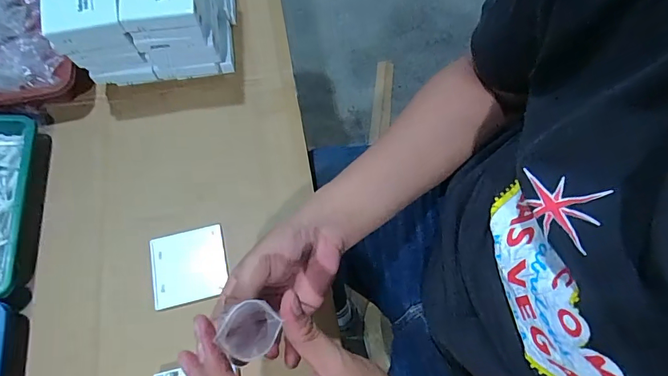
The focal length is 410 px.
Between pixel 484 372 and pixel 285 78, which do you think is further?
pixel 285 78

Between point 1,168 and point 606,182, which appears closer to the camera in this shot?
point 606,182

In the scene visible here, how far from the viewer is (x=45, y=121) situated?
0.55 m

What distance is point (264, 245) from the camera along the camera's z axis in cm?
34.9

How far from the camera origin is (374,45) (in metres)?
1.59

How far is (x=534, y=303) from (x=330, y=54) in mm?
1375

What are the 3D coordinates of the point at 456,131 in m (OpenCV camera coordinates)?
(0.127, -0.058, 0.423)

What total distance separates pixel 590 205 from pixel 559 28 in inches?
4.73

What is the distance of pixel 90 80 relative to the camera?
1.820ft

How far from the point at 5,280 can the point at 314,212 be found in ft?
1.20

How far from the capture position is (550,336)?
0.877 ft

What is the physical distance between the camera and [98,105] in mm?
566

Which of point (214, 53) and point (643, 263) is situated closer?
point (643, 263)

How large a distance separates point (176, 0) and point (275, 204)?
26.3cm

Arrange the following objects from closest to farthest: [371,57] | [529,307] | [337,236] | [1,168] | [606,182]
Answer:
1. [606,182]
2. [529,307]
3. [337,236]
4. [1,168]
5. [371,57]

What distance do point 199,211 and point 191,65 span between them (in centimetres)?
20.0

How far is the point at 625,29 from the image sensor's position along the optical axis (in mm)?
235

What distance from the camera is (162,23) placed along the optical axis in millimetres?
465

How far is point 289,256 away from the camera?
1.142ft

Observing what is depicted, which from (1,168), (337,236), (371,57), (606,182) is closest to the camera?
(606,182)

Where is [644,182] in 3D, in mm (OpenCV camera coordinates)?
(177, -3, 232)

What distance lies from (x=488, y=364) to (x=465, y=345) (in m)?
0.02

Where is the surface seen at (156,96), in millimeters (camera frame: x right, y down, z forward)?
(-251, -129, 578)
